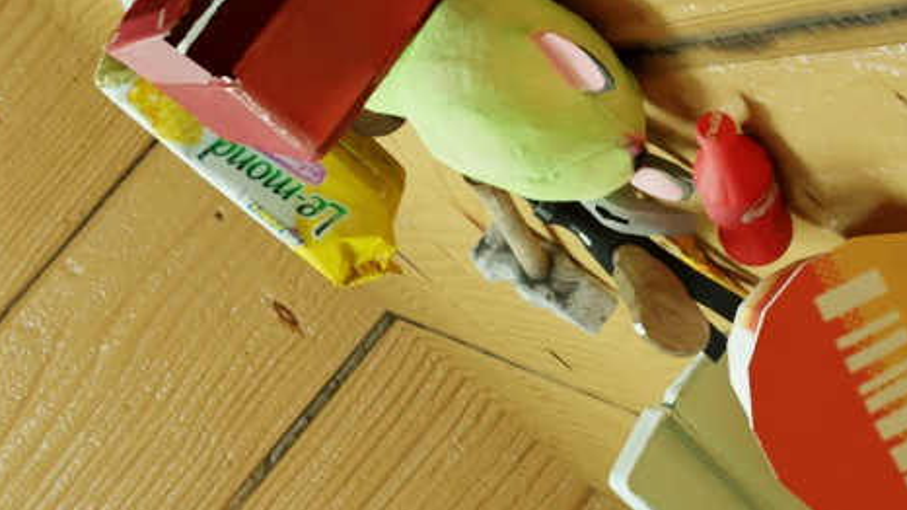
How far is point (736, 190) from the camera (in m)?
0.806
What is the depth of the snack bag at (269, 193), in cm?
123.7
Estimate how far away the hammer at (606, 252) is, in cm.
91.4
